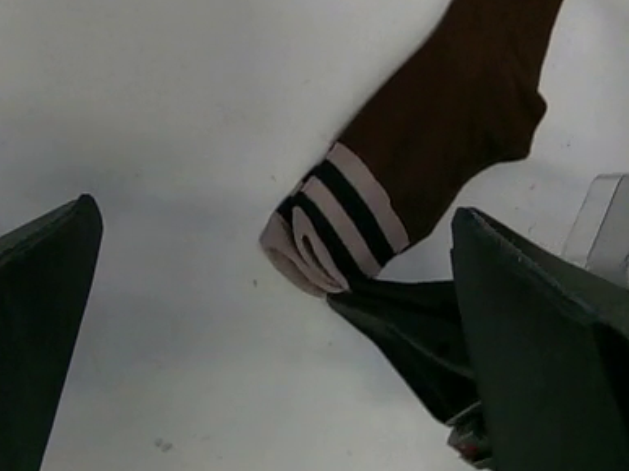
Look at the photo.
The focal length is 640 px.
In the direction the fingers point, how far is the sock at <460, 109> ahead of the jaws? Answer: ~15.7 cm.
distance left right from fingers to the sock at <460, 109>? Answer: Right by 9.3 cm.
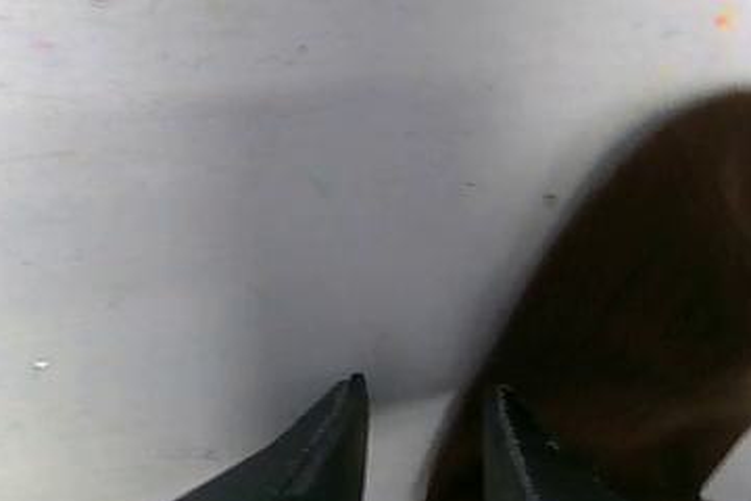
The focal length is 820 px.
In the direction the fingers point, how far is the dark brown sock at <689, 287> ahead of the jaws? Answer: ~2.5 cm.
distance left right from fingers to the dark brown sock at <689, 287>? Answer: Right by 5.2 cm.
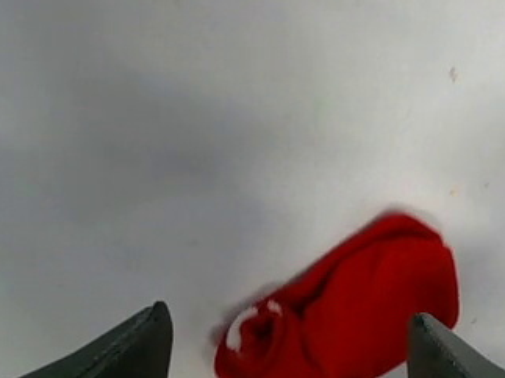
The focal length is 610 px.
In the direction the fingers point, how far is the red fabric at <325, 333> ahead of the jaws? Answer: ~5.4 cm.
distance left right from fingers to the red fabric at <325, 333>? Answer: Right by 1.1 cm.
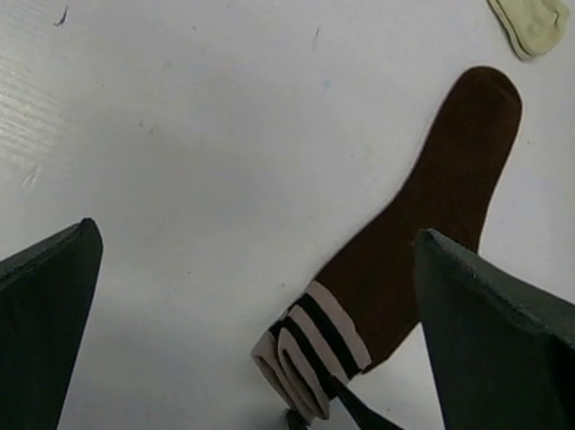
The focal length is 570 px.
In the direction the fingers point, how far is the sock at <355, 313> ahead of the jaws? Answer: ~9.2 cm.
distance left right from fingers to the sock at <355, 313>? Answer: Right by 5.8 cm.
